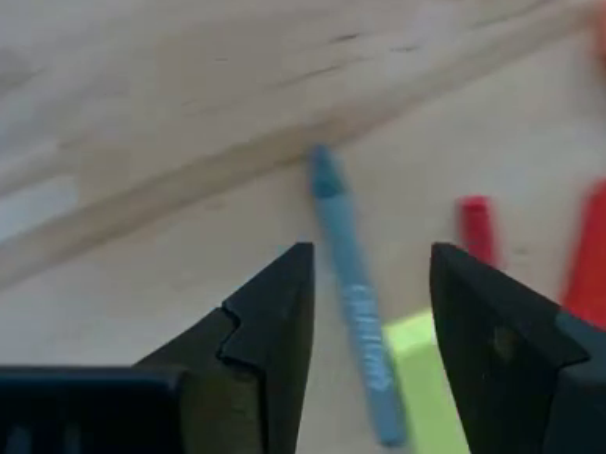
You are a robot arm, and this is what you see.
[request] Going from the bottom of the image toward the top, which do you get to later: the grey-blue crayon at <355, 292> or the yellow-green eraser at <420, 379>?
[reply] The grey-blue crayon
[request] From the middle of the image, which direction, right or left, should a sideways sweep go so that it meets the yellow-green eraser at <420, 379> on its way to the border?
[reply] Right
